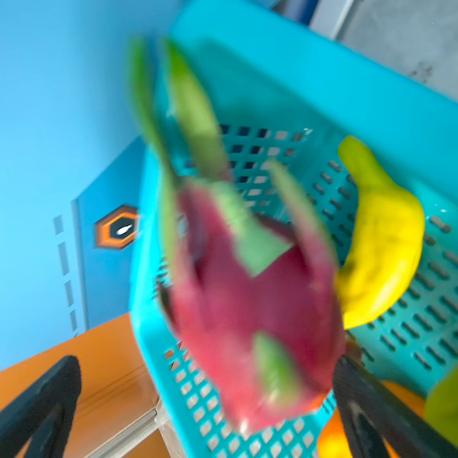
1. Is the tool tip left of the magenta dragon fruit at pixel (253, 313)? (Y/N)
Y
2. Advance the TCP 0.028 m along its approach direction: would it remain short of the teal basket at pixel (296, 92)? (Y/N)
N
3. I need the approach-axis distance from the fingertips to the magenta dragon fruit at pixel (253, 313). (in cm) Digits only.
0.7
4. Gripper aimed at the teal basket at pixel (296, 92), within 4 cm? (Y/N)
N
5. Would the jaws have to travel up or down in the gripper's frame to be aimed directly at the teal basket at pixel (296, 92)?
up
